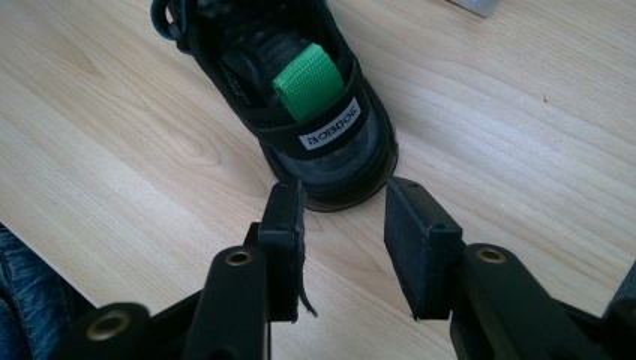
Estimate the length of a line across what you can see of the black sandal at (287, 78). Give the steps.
Physical size ≈ 5.3 cm
Opposite edges: (240, 117), (341, 34)
Size in the image = √((341 - 240)² + (117 - 34)²) = 131 px
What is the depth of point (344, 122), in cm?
12.0
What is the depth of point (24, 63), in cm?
24.0
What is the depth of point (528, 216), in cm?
17.5
